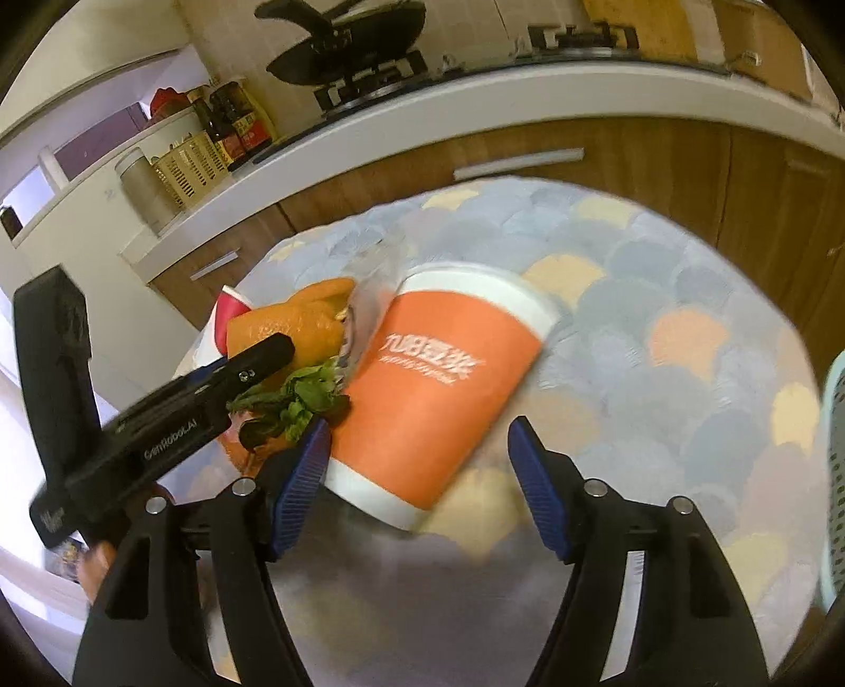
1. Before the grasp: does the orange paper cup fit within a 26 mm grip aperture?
no
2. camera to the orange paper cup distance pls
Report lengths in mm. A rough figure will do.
125 mm
